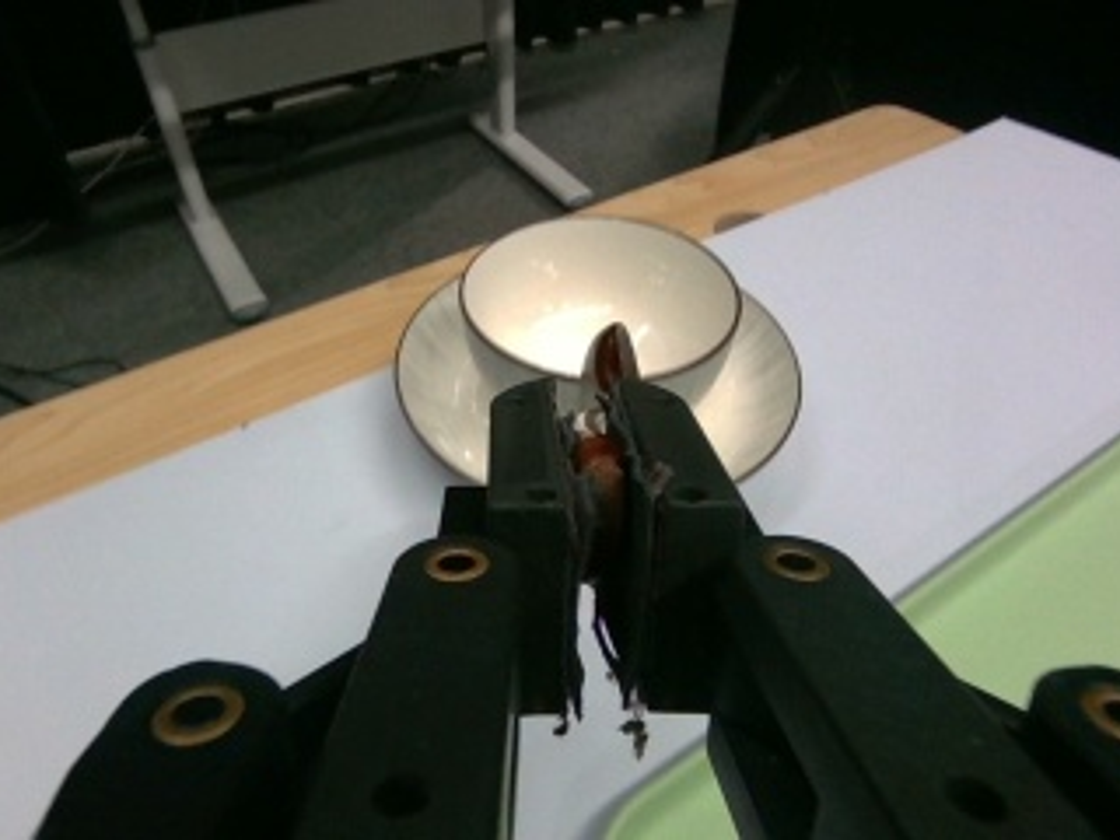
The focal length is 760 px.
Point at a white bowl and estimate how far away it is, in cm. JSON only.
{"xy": [579, 271], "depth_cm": 35.5}
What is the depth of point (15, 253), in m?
1.609
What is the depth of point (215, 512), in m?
0.328
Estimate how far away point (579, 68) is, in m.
2.191
